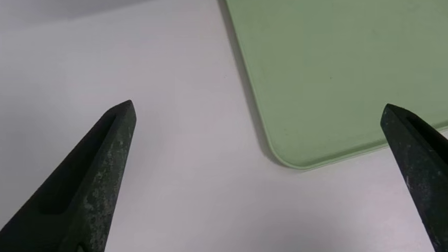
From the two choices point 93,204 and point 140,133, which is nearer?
point 93,204

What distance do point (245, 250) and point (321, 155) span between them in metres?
0.12

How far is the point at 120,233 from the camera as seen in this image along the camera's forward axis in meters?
0.32

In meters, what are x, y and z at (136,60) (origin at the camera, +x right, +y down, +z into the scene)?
(-0.093, -0.070, 0.356)

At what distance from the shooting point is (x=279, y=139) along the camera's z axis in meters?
0.34

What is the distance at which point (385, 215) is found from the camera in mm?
335

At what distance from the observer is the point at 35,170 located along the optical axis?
0.33 metres

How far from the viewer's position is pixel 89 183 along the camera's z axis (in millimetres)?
84

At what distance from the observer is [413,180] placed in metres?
0.10

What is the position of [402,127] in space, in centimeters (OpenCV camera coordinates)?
(6.0, 0.1, 10.9)

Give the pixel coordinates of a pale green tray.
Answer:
(366, 39)

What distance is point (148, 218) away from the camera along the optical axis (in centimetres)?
32.7

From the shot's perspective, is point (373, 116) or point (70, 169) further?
point (373, 116)

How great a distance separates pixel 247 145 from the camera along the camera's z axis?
1.125ft

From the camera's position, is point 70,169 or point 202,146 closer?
point 70,169

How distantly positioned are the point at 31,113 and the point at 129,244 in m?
0.17

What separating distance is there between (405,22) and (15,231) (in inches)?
16.46
